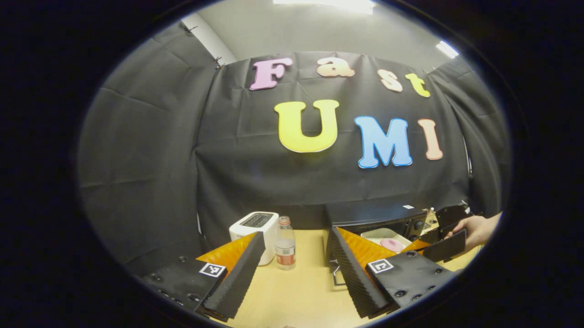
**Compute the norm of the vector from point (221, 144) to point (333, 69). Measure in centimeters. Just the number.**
94.8

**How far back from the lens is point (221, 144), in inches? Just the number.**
31.0

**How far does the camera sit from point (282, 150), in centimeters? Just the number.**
74.8

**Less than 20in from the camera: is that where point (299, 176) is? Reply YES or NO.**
NO

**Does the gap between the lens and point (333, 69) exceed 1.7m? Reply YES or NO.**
NO

